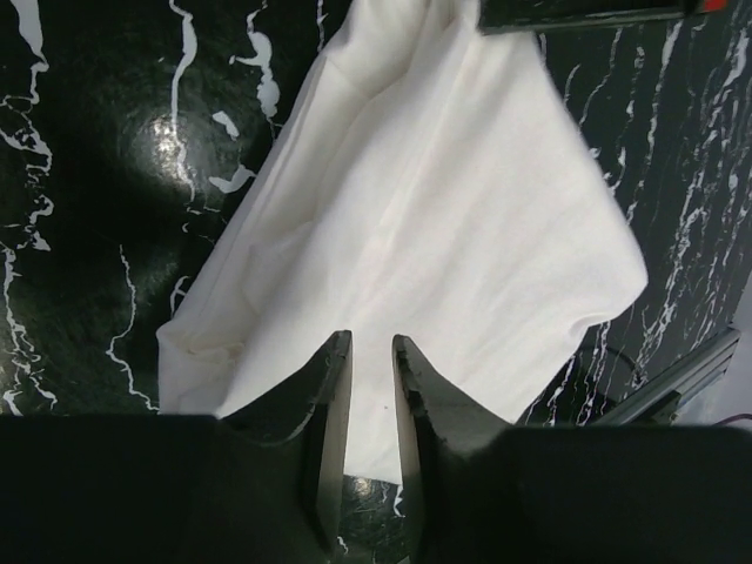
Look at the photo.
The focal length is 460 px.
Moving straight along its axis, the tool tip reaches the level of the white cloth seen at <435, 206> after 77 millimetres.
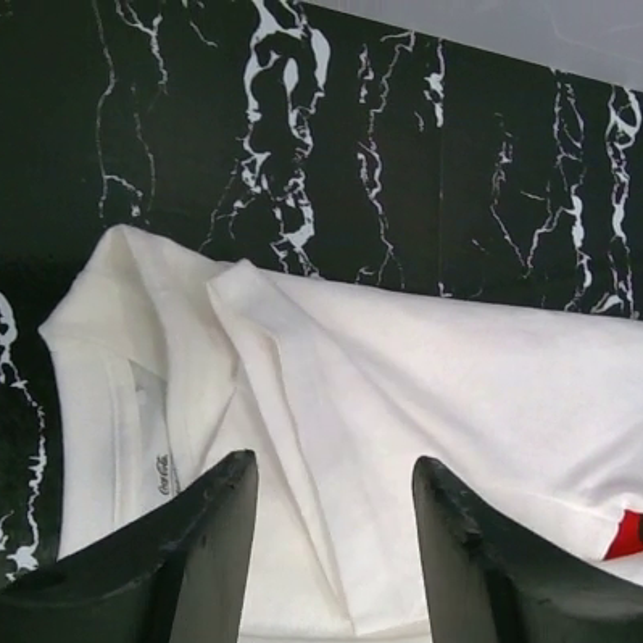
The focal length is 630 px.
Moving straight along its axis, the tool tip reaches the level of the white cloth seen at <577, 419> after 136 millimetres.
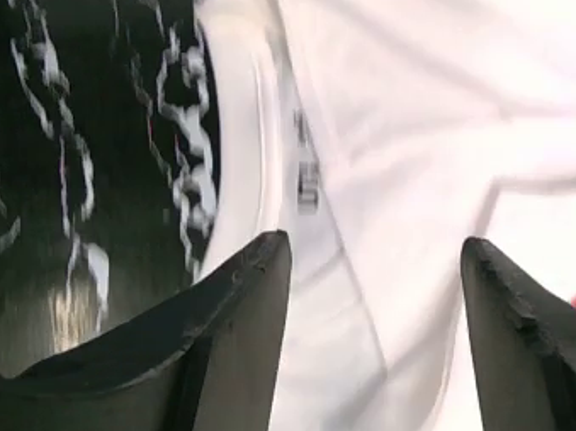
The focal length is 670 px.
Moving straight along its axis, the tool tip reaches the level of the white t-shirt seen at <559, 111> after 173 millimetres.
